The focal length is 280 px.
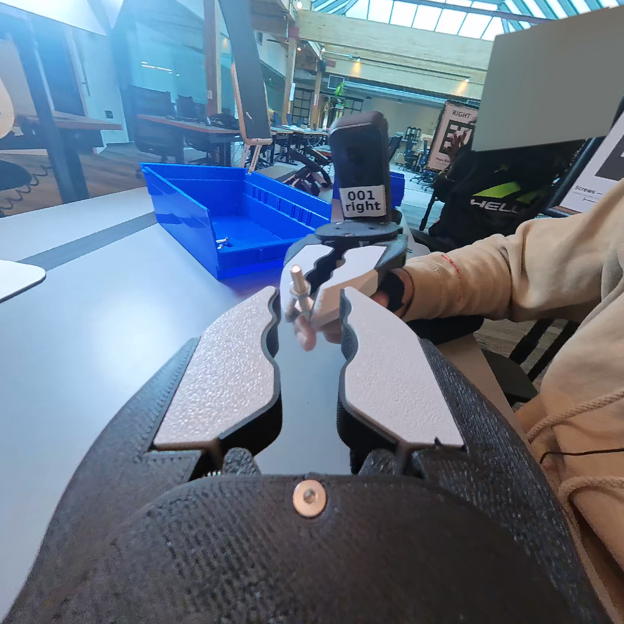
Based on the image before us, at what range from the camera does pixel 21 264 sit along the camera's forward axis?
0.344 m

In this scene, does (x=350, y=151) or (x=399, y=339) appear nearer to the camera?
(x=399, y=339)

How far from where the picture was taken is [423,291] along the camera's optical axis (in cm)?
31.0

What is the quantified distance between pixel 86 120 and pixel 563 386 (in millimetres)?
2452

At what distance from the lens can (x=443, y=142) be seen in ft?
4.954

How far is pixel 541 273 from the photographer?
32.3cm

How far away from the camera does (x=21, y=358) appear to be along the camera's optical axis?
23.9 cm

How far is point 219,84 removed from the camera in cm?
435.9

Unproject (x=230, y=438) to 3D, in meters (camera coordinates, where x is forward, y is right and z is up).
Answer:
(0.064, -0.019, -0.029)

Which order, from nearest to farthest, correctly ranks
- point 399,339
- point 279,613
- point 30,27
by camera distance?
point 279,613 → point 399,339 → point 30,27

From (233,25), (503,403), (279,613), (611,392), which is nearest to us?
(279,613)

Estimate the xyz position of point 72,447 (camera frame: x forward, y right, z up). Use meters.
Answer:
(0.188, -0.162, -0.091)

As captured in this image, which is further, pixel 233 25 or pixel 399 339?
pixel 233 25

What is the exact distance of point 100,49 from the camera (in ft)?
13.324

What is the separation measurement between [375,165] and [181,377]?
0.215 m

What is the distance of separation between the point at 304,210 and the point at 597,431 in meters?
0.464

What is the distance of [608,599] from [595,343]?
0.175 m

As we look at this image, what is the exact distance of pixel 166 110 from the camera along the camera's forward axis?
3090mm

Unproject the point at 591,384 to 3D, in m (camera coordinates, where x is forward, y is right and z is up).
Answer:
(0.231, 0.233, -0.060)

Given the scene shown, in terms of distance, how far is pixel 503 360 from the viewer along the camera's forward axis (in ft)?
1.566

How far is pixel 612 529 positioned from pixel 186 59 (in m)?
7.085

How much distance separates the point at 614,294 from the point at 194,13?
7162 millimetres

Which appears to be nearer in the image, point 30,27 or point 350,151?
point 350,151
